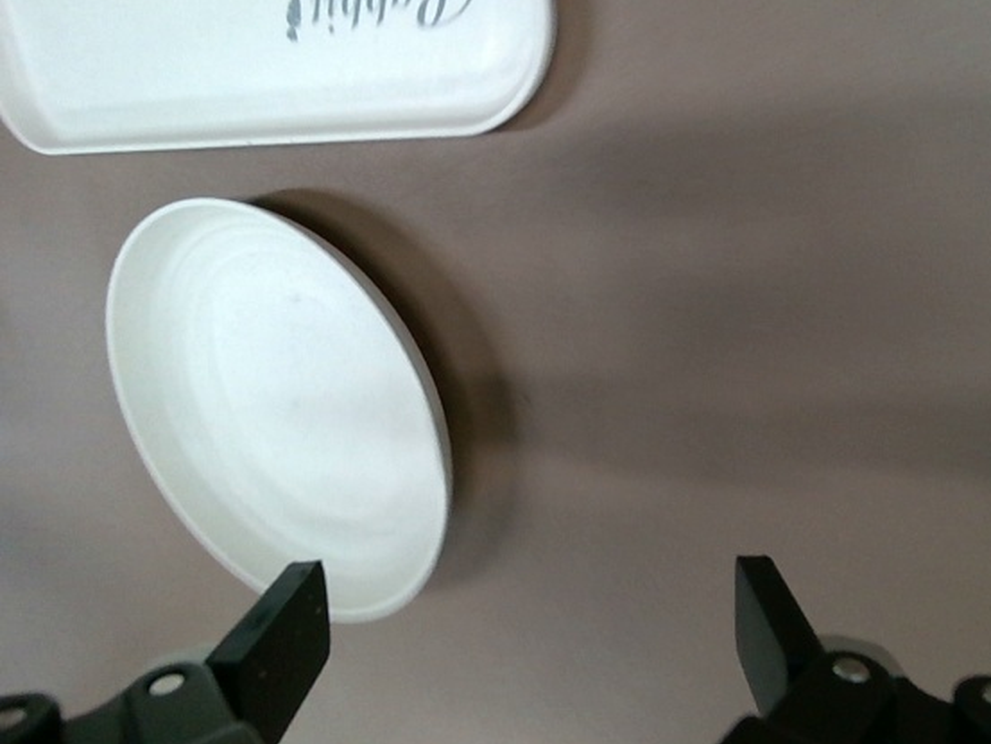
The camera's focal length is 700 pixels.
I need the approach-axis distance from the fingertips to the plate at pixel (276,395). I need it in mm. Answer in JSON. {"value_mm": 181}
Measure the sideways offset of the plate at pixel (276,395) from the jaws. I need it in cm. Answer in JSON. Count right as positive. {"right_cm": -13.7}
